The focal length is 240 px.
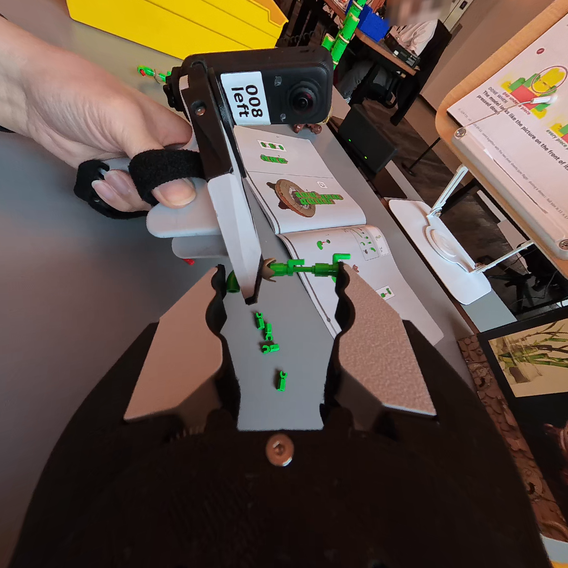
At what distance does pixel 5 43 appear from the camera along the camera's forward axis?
123 millimetres

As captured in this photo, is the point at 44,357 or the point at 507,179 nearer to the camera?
the point at 44,357

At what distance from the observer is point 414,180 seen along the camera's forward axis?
2865 mm

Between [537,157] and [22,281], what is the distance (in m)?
0.517

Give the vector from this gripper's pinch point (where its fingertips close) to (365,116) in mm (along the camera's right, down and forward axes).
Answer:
(159, -312, 308)

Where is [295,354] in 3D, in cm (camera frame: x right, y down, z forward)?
(1.0, 6.1, 20.8)

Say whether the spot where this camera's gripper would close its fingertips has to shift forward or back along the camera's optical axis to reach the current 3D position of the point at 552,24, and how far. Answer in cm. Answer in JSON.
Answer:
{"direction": "forward", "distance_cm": 13.7}

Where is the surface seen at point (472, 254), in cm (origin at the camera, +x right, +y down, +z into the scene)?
(197.7, -31.1, 249.5)

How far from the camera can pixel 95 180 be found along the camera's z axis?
0.157 m

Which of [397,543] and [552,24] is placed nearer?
[397,543]

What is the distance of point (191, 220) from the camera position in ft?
0.431

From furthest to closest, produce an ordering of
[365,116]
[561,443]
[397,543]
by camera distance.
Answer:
[365,116] → [561,443] → [397,543]

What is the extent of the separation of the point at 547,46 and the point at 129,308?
1.783 feet

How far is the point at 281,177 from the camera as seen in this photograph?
13.05 inches

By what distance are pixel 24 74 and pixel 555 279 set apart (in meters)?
3.221

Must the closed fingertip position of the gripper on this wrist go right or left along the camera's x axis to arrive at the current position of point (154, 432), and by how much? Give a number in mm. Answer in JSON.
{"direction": "left", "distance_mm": 29}

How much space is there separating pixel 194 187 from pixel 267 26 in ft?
1.360

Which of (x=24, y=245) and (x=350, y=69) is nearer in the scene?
(x=24, y=245)

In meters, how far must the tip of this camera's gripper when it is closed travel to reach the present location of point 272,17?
0.480

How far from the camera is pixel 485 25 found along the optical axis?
4780 mm

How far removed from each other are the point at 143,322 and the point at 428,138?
552.3cm

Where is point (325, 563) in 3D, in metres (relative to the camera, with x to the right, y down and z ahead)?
(0.006, 0.044, 0.037)

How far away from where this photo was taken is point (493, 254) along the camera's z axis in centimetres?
274.5

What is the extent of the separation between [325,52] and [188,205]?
0.143 metres

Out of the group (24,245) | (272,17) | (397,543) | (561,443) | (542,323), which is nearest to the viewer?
(397,543)

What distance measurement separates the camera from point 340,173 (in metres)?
0.422

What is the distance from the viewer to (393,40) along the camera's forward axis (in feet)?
6.250
